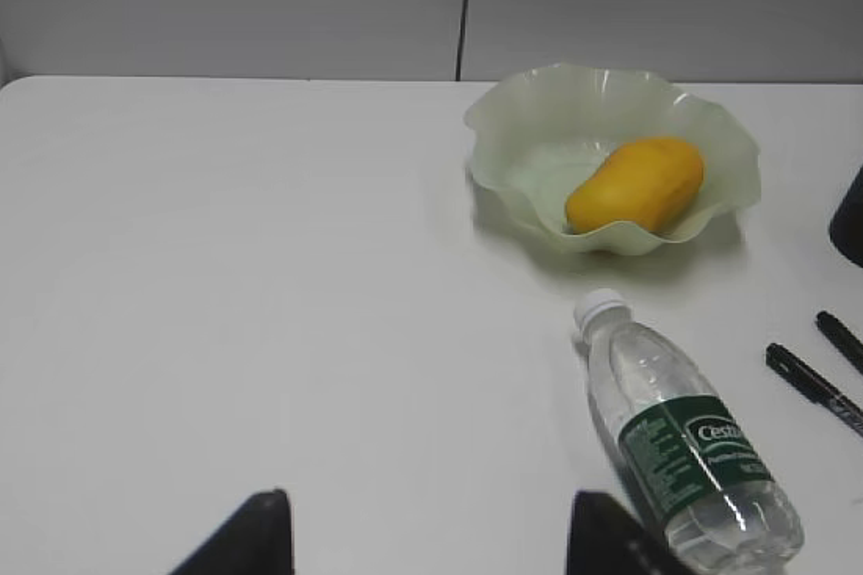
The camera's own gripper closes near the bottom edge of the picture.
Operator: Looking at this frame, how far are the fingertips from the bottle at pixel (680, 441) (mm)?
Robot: approx. 286 mm
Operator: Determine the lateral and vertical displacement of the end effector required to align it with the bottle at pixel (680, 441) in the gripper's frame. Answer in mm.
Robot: right by 127 mm; down by 104 mm
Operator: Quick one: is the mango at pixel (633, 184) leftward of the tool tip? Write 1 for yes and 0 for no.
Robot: 0
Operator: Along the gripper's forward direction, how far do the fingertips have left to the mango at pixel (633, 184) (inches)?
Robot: approx. 17 in
